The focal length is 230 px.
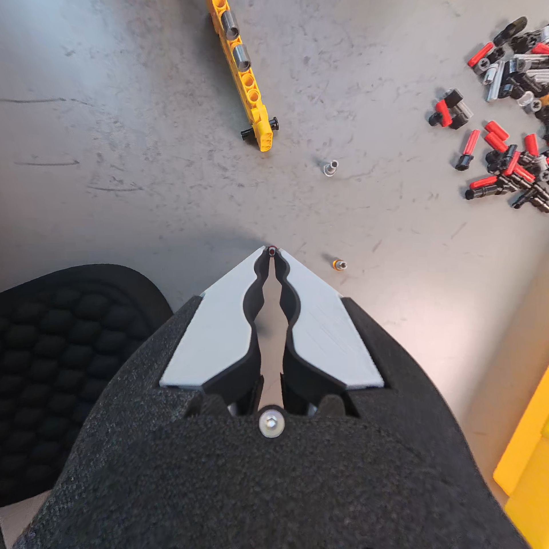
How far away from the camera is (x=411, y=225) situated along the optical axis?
160mm

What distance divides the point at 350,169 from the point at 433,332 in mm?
131

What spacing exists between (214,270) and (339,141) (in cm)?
12.0

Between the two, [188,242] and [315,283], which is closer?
[315,283]

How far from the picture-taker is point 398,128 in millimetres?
154

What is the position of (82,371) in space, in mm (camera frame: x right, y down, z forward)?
(-115, 58, 138)

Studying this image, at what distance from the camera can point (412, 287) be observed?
0.165 m

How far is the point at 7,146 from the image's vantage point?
5.59 inches

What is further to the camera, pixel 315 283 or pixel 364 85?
pixel 364 85

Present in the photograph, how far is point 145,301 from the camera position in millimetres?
141

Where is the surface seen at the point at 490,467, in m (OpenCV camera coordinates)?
(0.170, 0.152, 0.182)

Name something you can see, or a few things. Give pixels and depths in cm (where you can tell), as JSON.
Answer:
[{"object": "small red-tipped pin", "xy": [272, 251]}, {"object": "clear-tipped pin", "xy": [330, 168]}, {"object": "orange-tipped pin", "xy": [339, 264], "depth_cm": 15.3}]

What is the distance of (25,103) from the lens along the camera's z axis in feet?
0.460

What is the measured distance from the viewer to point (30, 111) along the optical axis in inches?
5.54

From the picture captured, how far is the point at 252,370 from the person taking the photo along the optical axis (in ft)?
0.237

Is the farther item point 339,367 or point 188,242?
point 188,242

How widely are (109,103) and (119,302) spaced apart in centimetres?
12.3

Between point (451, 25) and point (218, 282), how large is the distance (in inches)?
8.68
